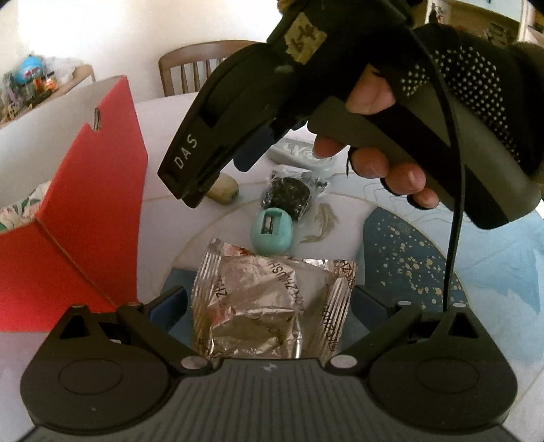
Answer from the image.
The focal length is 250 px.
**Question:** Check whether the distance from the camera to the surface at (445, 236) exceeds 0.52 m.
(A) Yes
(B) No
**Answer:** B

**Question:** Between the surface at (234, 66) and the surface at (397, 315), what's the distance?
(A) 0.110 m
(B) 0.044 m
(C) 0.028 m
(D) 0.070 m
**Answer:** A

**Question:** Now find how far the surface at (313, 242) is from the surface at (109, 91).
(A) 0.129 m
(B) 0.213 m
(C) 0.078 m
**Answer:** B

